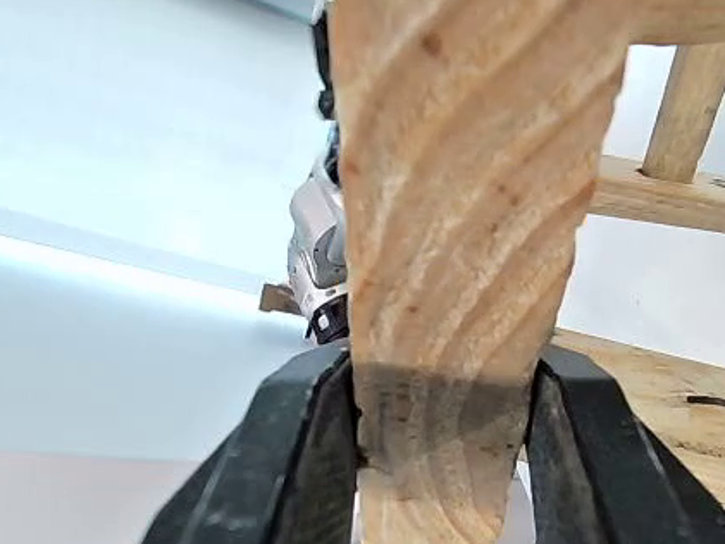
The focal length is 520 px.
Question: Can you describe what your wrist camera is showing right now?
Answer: A piece of light wood with wavy grain fills the middle of the view, with a dark gripper finger on each side of it. Behind it on the left is a white and black mechanical device against a pale blue-white background. On the right are more wooden parts, including a round dowel-like bar.

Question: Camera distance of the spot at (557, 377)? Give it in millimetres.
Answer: 74 mm

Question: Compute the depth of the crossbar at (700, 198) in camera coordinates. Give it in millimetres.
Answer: 243 mm

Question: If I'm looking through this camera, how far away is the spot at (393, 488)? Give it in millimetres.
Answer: 93 mm

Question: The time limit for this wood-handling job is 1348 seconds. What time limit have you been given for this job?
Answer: The time limit for this job is 1348 seconds.

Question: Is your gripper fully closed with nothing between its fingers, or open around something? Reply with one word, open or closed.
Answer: Open

